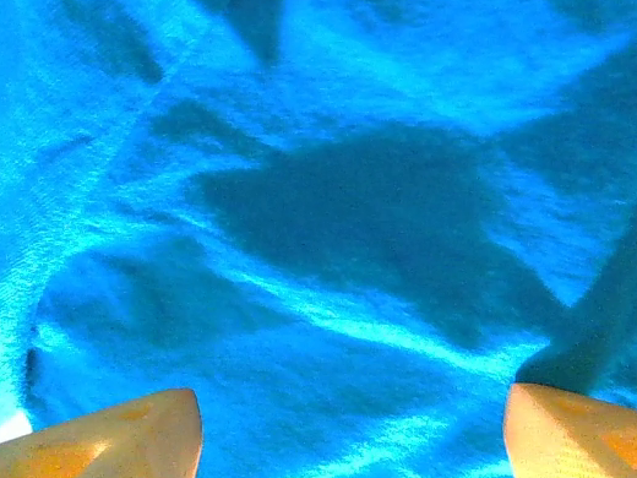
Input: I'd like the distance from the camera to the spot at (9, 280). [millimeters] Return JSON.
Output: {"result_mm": 115}
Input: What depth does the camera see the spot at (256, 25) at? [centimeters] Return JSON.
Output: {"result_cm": 8.1}
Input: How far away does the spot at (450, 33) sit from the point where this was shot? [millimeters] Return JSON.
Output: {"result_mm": 72}
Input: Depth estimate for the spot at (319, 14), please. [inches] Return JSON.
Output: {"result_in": 3.1}
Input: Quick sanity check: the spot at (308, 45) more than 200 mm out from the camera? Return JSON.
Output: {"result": false}
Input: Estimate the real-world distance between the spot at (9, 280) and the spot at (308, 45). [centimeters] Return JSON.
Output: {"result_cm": 8.9}
